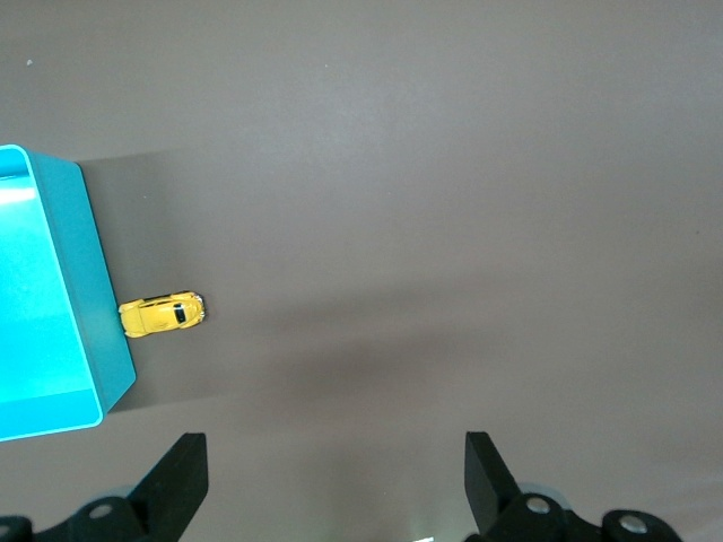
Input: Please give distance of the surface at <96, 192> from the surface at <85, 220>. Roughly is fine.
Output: About 43 mm.
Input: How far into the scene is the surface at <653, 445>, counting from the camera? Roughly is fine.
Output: About 653 mm.
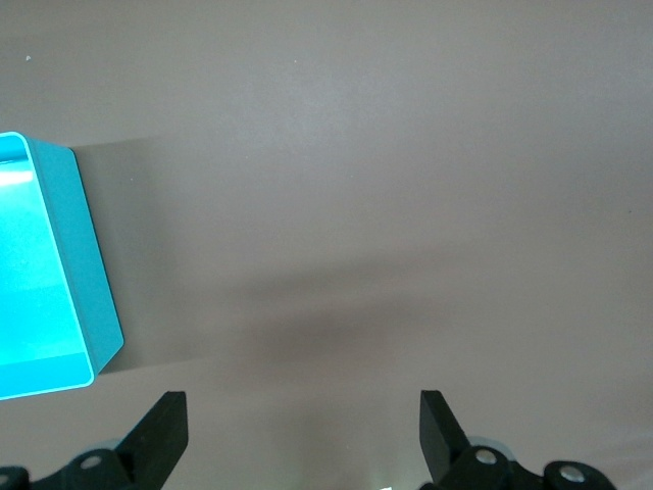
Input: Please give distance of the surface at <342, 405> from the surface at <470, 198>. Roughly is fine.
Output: About 384 mm.
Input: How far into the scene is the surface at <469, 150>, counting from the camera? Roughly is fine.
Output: About 568 mm.
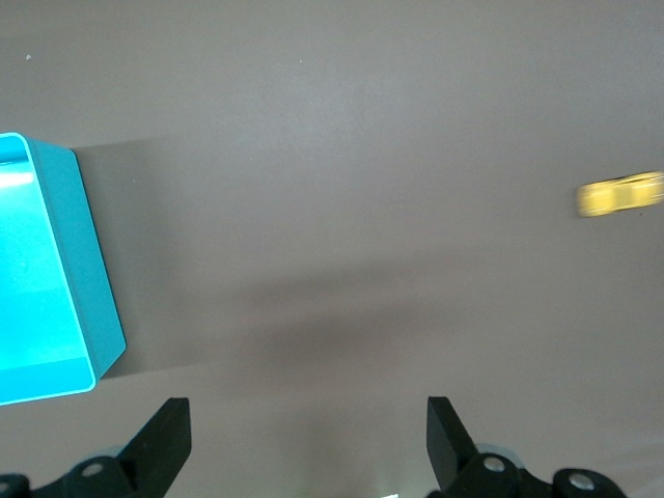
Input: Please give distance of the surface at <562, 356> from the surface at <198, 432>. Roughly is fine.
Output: About 594 mm.
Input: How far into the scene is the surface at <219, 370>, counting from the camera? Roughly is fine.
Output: About 623 mm.
